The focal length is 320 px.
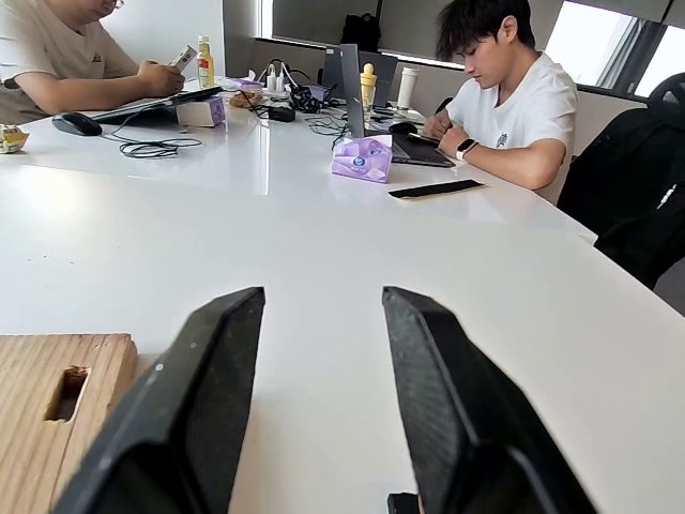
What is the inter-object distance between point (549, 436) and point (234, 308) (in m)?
0.07

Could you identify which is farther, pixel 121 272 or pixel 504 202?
pixel 504 202

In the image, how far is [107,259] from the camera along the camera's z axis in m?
0.34

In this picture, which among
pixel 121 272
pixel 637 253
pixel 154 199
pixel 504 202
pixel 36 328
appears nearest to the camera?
pixel 36 328

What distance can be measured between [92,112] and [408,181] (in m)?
0.80

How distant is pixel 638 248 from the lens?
0.94m

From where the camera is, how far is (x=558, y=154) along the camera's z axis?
0.73m

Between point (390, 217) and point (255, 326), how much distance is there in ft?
1.50

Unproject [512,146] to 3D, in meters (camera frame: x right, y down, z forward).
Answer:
(0.471, -0.344, 0.863)

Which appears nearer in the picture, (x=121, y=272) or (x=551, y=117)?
(x=121, y=272)

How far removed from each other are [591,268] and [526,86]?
633 mm

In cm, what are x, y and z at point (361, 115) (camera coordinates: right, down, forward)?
(6.4, -38.3, 77.5)

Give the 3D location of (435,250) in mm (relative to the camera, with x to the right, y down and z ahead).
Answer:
(140, -36, 452)

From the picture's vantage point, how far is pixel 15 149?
541 millimetres

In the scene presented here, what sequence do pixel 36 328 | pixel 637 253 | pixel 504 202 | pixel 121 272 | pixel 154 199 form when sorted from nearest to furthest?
pixel 36 328 < pixel 121 272 < pixel 154 199 < pixel 504 202 < pixel 637 253

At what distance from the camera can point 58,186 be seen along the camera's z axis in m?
0.46

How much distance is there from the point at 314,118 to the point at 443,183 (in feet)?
2.04

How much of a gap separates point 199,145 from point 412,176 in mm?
474

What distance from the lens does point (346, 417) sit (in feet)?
0.76

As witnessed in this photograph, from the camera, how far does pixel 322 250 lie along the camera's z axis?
41.6 centimetres

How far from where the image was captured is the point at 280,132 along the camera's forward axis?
0.91m

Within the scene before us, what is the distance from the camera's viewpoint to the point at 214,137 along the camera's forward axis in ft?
2.54

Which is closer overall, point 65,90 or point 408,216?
point 408,216
